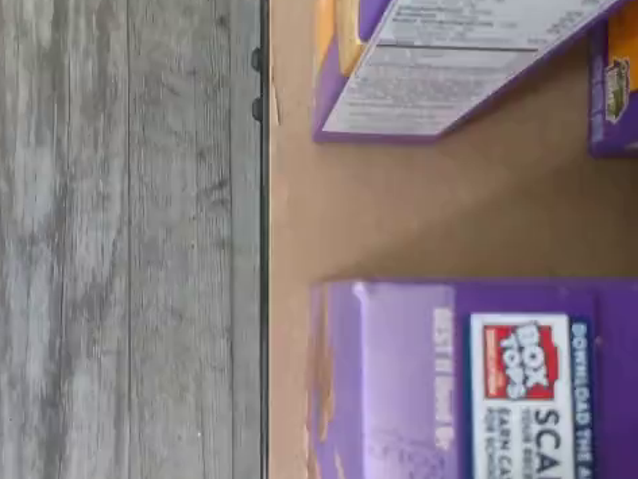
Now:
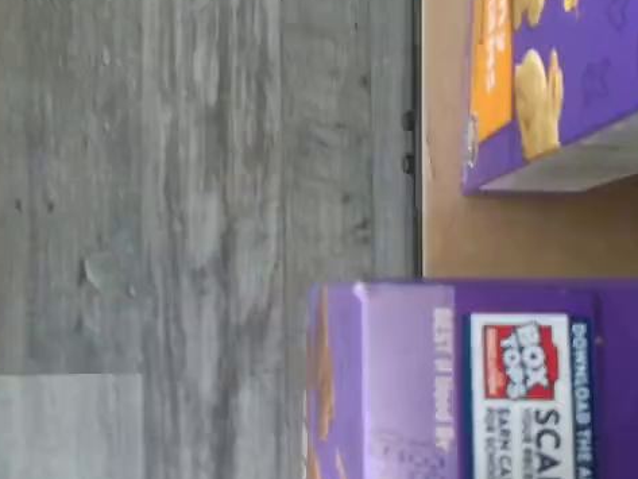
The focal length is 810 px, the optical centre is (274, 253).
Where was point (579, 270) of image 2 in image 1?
[444, 231]
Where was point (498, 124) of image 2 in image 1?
[327, 44]
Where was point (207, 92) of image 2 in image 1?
[39, 30]
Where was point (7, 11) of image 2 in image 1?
out of view
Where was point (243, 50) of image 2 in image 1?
out of view
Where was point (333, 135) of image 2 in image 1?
[187, 83]
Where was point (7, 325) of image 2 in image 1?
out of view
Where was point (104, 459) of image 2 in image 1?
out of view
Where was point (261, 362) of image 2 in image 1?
[99, 343]
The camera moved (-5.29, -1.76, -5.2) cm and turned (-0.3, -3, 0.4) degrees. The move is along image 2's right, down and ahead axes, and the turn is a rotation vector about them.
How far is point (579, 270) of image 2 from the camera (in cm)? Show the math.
Match in image 1: (444, 231)
Lens distortion: small
Without the rotation = (444, 231) rotated by (0.3, 3, -0.4) degrees = (489, 225)
Disparity in x = 489 − 579 = -90 px
Pixels from centre = 489 − 274 = 215 px
Depth = (focal length × move right − pixels from centre × move ahead) / disparity = (810 × (-5.29) − 215 × (-5.2)) / (-90) = (-4284.9 − (-1118)) / (-90) = -3166.9 / (-90) = 35.2 cm
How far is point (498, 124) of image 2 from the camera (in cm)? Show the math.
Match in image 1: (327, 44)
Lens distortion: small
Without the rotation = (327, 44) rotated by (0.3, 3, -0.4) degrees = (368, 38)
Disparity in x = 368 − 498 = -130 px
Pixels from centre = 368 − 274 = 94 px
Depth = (focal length × move right − pixels from centre × move ahead) / disparity = (810 × (-5.29) − 94 × (-5.2)) / (-130) = (-4284.9 − (-488.8)) / (-130) = -3796.1 / (-130) = 29.2 cm
